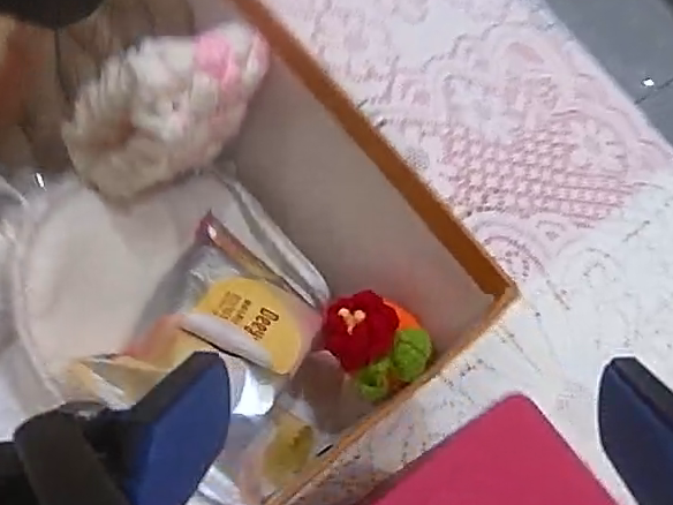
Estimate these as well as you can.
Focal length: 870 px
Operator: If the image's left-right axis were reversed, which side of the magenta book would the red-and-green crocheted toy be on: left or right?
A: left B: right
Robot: B
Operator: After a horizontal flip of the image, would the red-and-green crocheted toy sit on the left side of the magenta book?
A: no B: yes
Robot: A
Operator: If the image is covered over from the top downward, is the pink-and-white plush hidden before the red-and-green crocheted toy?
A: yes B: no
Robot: A
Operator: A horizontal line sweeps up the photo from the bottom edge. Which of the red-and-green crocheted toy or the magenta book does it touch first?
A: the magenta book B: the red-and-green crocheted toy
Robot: A
